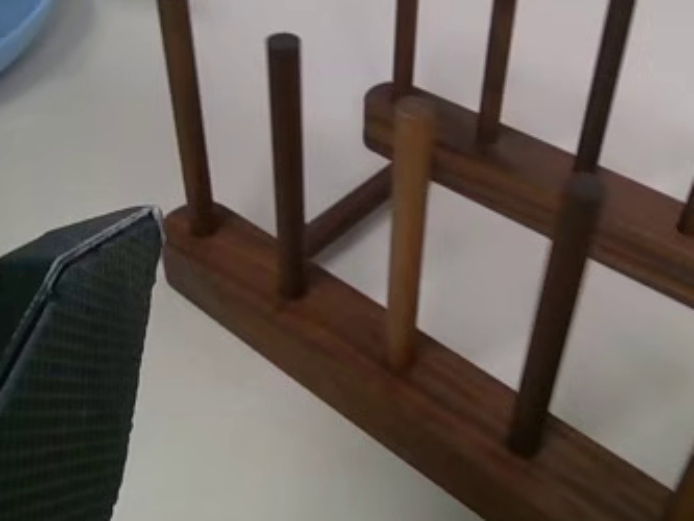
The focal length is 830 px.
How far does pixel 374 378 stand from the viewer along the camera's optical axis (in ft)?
0.674

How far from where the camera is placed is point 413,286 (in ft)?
0.605

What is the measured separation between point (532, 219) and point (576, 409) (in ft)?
0.241

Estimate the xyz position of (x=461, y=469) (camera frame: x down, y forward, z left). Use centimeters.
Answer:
(4.8, 19.3, -2.7)

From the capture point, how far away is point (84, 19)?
0.362 metres

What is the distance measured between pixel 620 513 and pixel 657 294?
3.45 inches

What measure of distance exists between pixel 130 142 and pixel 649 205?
0.590 feet

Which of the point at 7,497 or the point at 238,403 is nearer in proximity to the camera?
the point at 7,497

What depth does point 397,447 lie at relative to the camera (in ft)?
0.674

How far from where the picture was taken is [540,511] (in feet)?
0.594

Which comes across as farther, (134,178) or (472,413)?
(134,178)

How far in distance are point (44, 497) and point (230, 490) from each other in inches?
5.21

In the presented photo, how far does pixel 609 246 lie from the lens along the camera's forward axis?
255 mm

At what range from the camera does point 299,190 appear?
0.200 meters

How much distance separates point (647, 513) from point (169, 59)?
152mm

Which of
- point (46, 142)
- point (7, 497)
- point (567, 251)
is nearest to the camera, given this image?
point (7, 497)

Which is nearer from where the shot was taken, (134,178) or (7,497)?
(7,497)

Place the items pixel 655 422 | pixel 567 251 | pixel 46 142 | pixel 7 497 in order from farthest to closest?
pixel 46 142, pixel 655 422, pixel 567 251, pixel 7 497

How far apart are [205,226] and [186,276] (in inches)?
0.60

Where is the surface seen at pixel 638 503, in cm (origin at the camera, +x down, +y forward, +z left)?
(5.2, 18.1, -6.4)

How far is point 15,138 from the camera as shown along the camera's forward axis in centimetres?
29.6

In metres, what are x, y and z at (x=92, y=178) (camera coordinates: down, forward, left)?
(-0.028, 0.281, 0.086)

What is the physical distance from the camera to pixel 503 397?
7.91 inches
